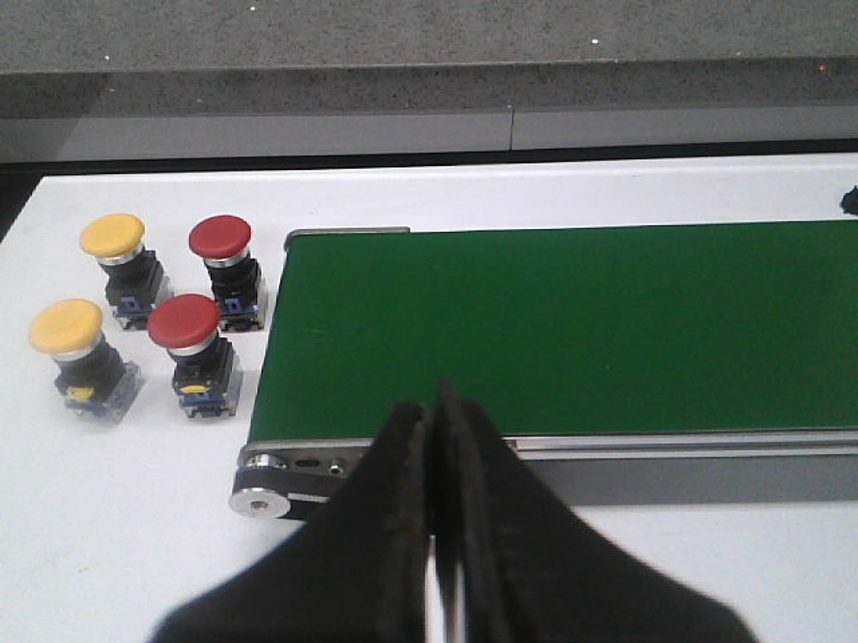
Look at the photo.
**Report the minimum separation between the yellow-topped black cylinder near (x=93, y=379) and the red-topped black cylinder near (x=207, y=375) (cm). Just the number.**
3

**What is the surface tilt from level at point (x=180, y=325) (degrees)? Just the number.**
1

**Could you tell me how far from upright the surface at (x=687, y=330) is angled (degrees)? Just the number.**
90

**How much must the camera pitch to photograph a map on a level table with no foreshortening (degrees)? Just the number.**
41

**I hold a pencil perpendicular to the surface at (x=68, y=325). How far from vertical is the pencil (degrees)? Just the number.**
3

